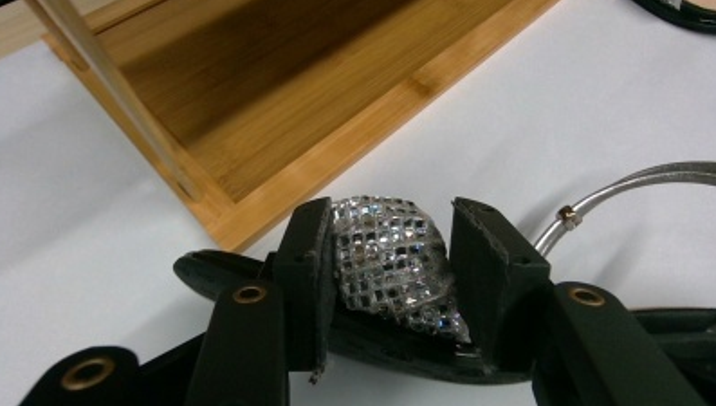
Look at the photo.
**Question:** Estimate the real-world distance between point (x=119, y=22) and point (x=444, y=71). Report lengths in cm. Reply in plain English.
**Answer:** Between point (x=119, y=22) and point (x=444, y=71), the distance is 24.2 cm.

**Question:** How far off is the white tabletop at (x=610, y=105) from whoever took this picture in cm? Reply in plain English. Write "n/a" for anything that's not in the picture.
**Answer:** Seen from the camera, the white tabletop at (x=610, y=105) lies at a depth of 25.1 cm.

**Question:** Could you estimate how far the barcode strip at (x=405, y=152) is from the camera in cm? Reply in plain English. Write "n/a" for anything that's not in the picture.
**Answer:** n/a

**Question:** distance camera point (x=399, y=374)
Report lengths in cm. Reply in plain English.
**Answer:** Measured from the camera, point (x=399, y=374) is 17.9 cm away.

